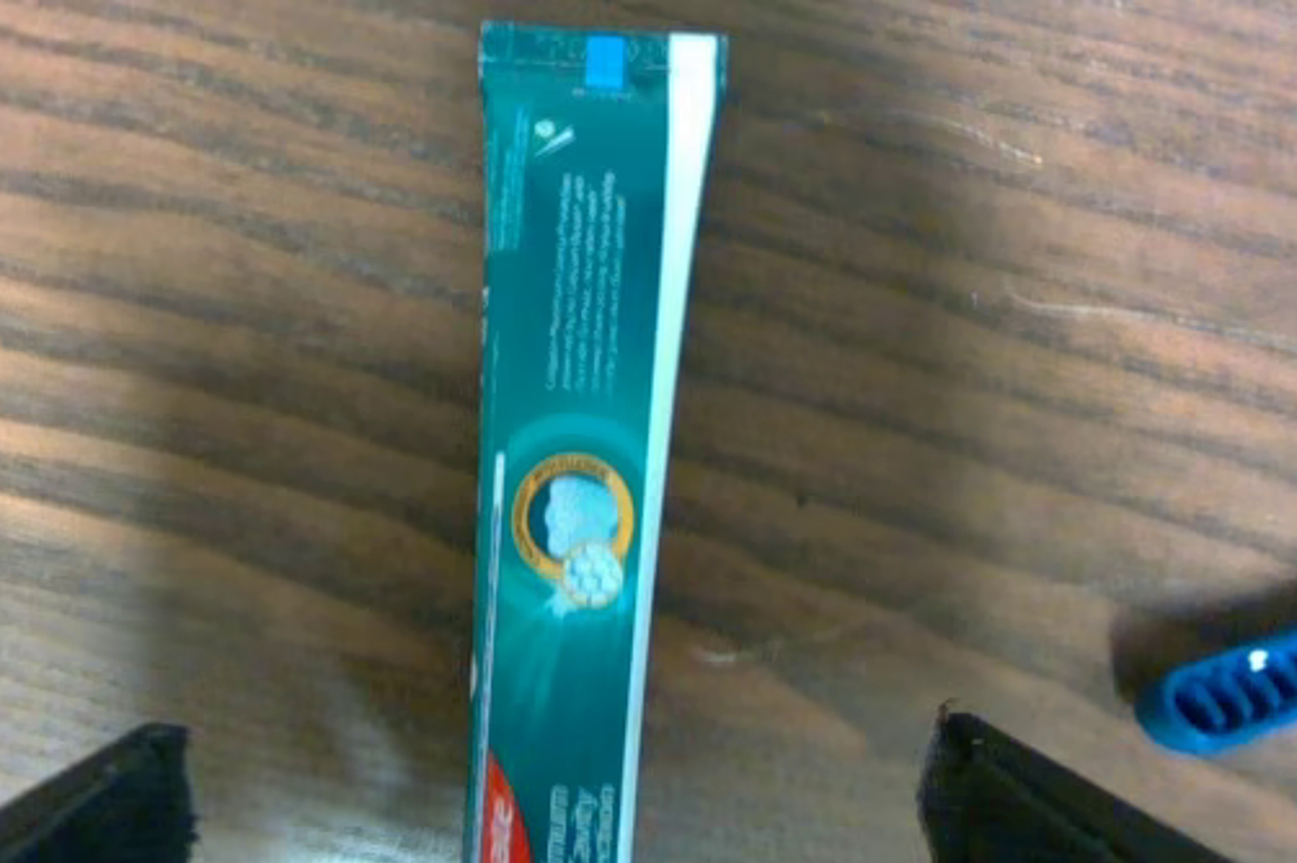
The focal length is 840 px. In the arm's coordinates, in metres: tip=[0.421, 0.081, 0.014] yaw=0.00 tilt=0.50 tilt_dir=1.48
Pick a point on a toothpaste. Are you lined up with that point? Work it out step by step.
Toothpaste: pixel (600, 99)
Going straight down, the gripper lands at: (531, 753)
Error right in the image ≈ 0.008 m
Error up in the image ≈ 0.083 m
Image right, in the arm's axes = (cos(yaw), sin(yaw)) = (cos(0.00), sin(0.00)) = (1.000, 0.000)
Image up, in the arm's axes = (-sin(yaw), cos(yaw)) = (0.000, 1.000)
Move = error right × image right + error up × image up = 0.008 × (1.000, 0.000) + 0.083 × (0.000, 1.000) = (0.008, 0.083) m
New position = tip + move = (0.421, 0.081) + (0.008, 0.083) = (0.429, 0.164) m
Distance to move = √(0.008² + 0.083²) = 0.083 m
Lined up (within 0.02 m)? 0.083 ≥ 0.02, so no
